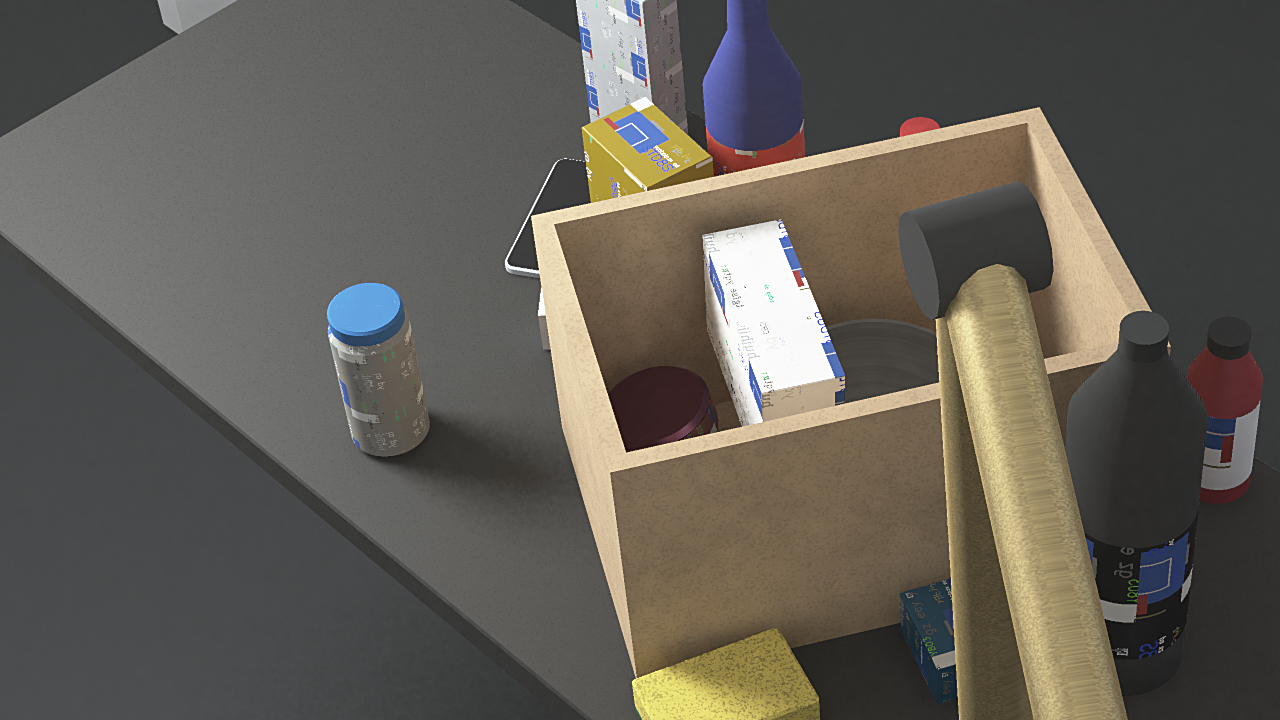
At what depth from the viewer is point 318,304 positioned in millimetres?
2134

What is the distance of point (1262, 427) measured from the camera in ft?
10.259

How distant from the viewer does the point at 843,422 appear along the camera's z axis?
1.693m

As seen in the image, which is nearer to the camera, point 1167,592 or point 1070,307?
point 1167,592

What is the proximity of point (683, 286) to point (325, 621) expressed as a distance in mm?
1232

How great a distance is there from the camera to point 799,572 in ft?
5.861

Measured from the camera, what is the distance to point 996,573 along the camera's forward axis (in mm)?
1501

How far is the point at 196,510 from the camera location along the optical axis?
3.171 m

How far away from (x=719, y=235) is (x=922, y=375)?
0.664 feet

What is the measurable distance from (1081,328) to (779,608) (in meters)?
0.299

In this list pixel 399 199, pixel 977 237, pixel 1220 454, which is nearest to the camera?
pixel 977 237

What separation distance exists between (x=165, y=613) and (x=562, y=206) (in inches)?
42.92

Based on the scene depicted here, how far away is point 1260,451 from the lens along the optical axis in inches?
122.04

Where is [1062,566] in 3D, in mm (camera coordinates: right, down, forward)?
(210, 103, 1296)

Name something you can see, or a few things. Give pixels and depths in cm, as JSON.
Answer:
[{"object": "jar", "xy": [377, 369], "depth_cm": 193.2}]

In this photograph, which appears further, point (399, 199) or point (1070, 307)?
point (399, 199)

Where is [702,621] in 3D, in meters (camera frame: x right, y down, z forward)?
(0.043, 0.181, 1.799)

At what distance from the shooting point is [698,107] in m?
3.640
